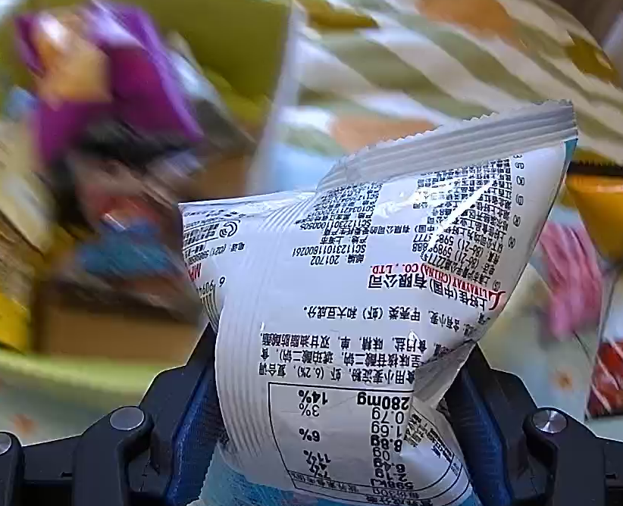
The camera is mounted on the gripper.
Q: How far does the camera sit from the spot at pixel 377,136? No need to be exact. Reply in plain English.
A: In this image, the depth of the spot at pixel 377,136 is roughly 69 cm.
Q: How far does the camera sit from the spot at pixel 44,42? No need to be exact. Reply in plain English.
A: In this image, the depth of the spot at pixel 44,42 is roughly 24 cm.
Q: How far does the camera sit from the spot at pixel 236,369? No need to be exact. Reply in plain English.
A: In this image, the depth of the spot at pixel 236,369 is roughly 9 cm.
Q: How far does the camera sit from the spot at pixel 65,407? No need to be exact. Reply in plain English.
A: In this image, the depth of the spot at pixel 65,407 is roughly 29 cm.
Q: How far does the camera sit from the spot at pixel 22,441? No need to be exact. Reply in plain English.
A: In this image, the depth of the spot at pixel 22,441 is roughly 27 cm.
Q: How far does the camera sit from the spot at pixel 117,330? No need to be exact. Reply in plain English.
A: In this image, the depth of the spot at pixel 117,330 is roughly 30 cm.
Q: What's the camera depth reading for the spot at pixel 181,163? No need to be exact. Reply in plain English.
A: The picture puts the spot at pixel 181,163 at a depth of 30 cm.
